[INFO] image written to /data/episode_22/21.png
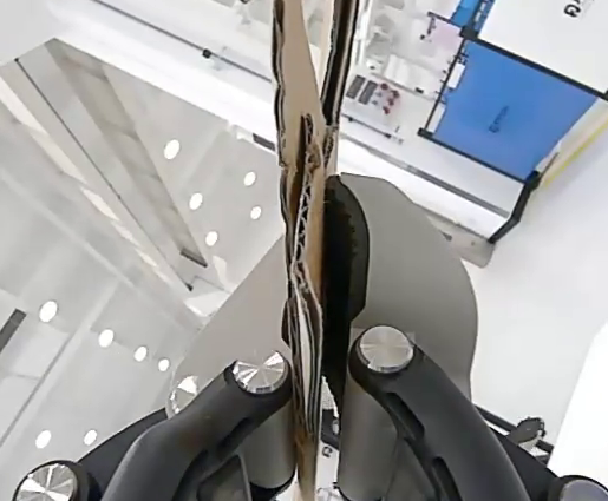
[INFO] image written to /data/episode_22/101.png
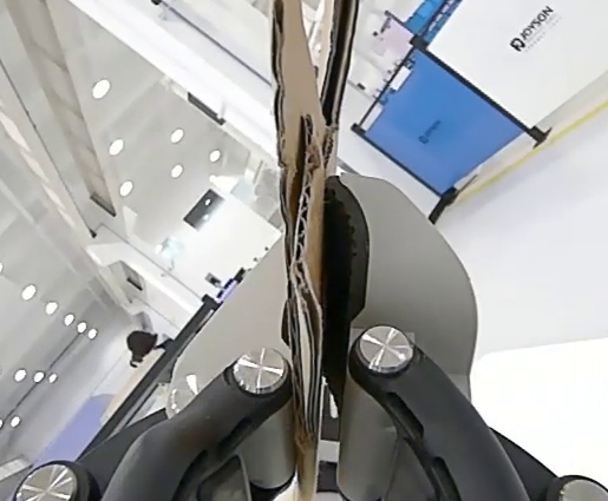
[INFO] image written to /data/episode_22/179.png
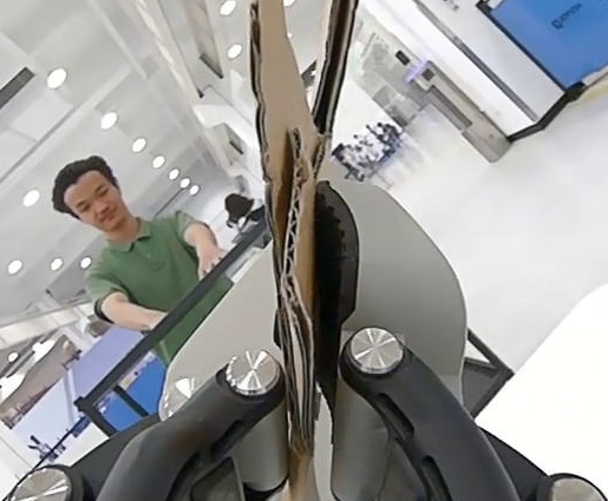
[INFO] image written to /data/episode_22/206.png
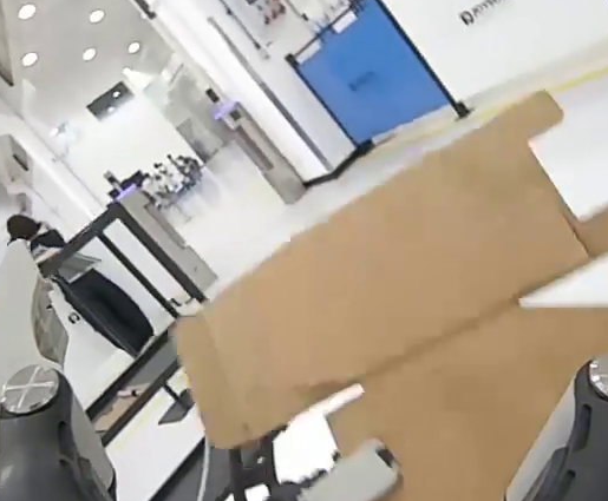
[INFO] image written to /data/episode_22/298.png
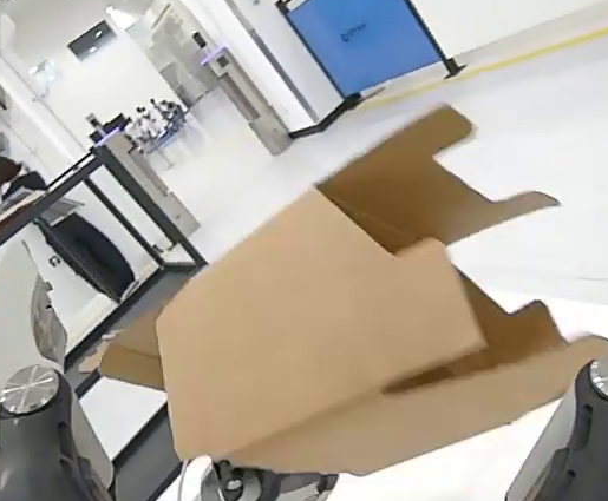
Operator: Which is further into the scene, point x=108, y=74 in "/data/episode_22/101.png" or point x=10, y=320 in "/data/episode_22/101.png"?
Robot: point x=10, y=320 in "/data/episode_22/101.png"
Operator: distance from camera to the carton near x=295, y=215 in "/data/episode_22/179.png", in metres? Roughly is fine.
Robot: 0.1
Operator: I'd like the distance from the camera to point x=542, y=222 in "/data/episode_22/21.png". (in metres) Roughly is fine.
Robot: 3.9
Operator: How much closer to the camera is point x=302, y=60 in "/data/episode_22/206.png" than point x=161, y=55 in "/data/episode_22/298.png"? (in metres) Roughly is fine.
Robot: 0.9
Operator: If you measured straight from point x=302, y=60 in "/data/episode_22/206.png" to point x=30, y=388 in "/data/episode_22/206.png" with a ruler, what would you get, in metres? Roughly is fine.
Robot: 4.7
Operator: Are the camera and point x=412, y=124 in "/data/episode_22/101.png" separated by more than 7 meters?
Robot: Nope
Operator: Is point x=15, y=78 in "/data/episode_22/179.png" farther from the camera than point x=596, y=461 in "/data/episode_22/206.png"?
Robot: Yep
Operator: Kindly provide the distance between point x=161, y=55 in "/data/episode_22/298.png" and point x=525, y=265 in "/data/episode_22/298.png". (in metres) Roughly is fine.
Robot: 4.7
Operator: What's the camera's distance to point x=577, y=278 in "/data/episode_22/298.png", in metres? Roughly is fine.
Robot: 1.5
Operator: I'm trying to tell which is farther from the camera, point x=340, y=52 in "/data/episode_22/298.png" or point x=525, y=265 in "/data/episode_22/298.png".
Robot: point x=340, y=52 in "/data/episode_22/298.png"
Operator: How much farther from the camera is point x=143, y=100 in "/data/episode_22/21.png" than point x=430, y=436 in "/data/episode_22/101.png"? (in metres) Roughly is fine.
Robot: 4.8
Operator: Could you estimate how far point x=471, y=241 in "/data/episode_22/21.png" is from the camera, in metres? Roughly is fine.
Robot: 4.7
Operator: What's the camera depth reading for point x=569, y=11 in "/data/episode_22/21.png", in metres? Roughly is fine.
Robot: 3.1
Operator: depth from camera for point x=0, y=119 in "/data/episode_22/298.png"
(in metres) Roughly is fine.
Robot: 5.7
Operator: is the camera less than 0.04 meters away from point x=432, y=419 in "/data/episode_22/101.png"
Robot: Nope
